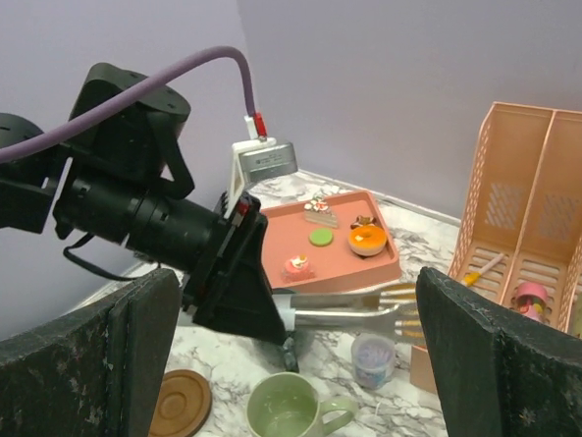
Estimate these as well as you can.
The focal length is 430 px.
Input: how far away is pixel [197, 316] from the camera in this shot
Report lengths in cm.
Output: 33
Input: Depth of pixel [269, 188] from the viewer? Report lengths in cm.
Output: 101
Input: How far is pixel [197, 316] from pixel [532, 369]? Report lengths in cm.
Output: 29
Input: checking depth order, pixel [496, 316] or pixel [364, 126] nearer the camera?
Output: pixel [496, 316]
